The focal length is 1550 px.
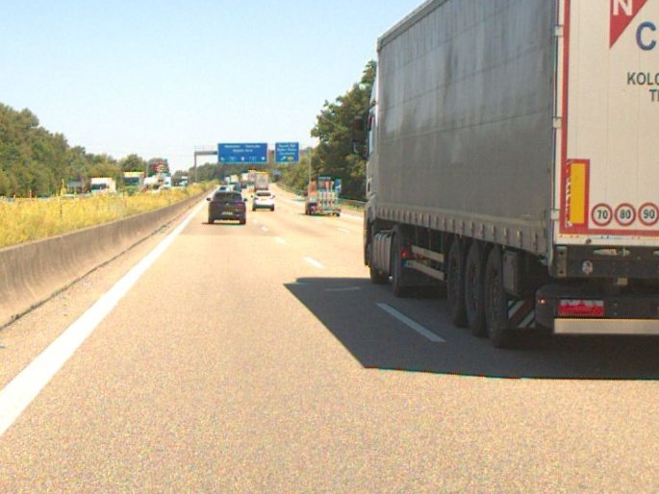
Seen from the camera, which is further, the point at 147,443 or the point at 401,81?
the point at 401,81

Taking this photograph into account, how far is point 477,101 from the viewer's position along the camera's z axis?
17445mm

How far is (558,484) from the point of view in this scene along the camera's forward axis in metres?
8.87

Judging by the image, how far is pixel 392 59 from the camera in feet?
81.3

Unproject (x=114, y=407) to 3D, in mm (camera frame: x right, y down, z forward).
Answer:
(-1630, 1166, 11791)

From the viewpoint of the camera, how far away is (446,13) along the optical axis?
1973cm

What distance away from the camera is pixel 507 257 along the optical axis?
629 inches

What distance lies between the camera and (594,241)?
12.3 metres

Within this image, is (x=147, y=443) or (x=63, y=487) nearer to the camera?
(x=63, y=487)

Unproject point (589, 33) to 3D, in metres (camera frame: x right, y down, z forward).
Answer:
(2.02, -1.59, 12.18)

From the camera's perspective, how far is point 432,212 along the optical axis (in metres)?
20.6

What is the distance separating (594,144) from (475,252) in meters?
5.66

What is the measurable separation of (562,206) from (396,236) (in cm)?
1303

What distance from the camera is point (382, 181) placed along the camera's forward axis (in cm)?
2627

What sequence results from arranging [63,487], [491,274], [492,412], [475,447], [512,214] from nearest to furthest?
[63,487], [475,447], [492,412], [512,214], [491,274]

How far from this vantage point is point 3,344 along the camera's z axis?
16560mm

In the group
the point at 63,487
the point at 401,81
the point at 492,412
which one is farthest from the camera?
the point at 401,81

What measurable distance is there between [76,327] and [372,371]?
5.77 metres

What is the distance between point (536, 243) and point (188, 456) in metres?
5.35

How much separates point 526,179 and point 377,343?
355 cm

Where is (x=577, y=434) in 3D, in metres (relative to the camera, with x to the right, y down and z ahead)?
(1.69, 1.22, 10.79)

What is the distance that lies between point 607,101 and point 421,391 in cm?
279

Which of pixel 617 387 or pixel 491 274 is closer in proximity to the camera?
pixel 617 387
